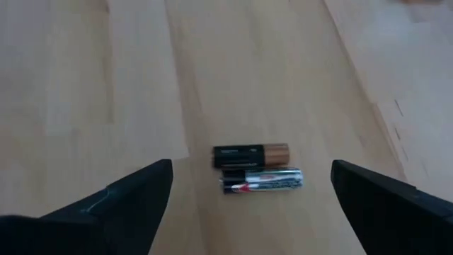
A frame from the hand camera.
the black-and-copper battery at 250,155 lateral offset relative to the gripper: right: 0.003 m
jaw tips to the black-and-copper battery at 250,155 forward along the approach axis: 0.032 m
